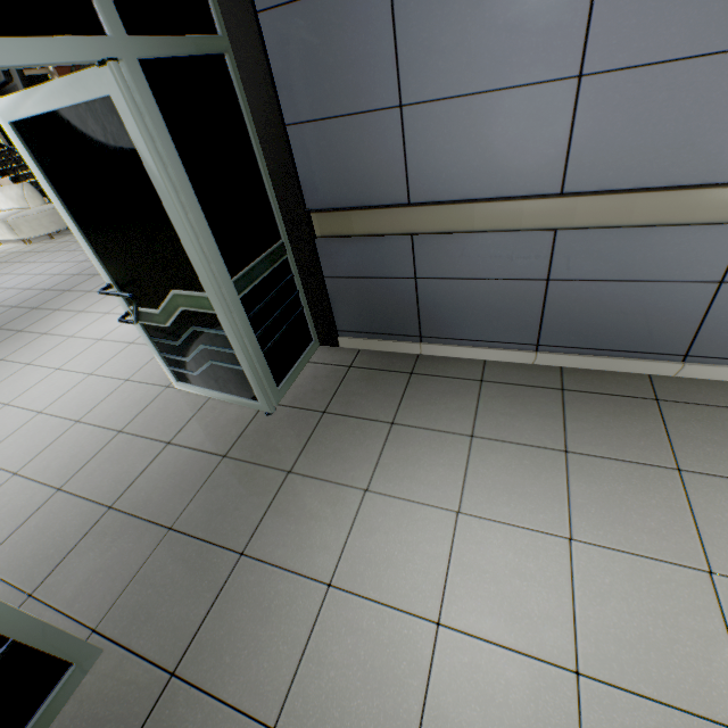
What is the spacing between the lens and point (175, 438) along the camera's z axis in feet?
8.51

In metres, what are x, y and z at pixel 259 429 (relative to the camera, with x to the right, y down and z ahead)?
(-0.72, 0.45, 2.53)

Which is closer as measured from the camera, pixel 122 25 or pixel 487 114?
pixel 122 25

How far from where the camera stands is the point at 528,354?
8.34ft

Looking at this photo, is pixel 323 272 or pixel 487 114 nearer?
pixel 487 114

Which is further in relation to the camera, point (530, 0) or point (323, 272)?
point (323, 272)

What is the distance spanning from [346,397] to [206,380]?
1.08m

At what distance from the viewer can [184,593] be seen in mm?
1755

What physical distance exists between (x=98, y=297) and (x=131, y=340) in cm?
177

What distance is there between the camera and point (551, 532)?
1.69 meters

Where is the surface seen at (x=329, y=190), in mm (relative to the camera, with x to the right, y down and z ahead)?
(-219, -1097, 2303)

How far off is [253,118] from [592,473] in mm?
2746

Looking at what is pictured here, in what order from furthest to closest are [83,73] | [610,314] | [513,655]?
[610,314] > [83,73] > [513,655]

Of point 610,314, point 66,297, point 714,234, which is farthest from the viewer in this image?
point 66,297

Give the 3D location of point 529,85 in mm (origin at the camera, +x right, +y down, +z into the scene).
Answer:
(758, -1274, 1668)

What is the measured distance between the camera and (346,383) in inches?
108

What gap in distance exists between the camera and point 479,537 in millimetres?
1729

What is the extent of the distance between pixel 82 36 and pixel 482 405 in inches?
99.7

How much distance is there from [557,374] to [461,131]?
5.31ft

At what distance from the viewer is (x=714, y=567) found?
149 centimetres

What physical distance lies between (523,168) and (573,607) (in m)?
2.03

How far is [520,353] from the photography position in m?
2.56

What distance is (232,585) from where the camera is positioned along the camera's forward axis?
1747 millimetres
